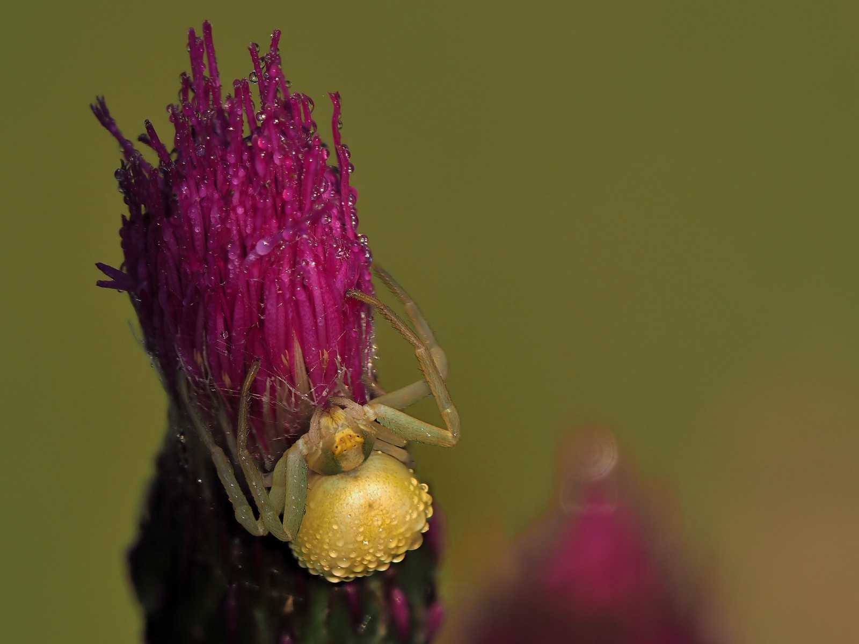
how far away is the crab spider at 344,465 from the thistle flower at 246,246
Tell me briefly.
Just about 0.4 inches.

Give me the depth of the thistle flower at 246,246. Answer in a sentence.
It's 1.9 inches away.

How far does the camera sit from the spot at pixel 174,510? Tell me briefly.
Depth: 2.1 inches.

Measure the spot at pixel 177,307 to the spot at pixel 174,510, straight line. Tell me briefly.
Close to 0.4 inches.

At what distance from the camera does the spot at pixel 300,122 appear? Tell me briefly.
About 2.0 inches from the camera.

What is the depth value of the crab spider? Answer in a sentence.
Its depth is about 2.0 inches.

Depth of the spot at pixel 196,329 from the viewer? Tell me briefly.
Roughly 2.0 inches from the viewpoint.

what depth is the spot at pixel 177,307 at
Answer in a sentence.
It's about 2.0 inches away.

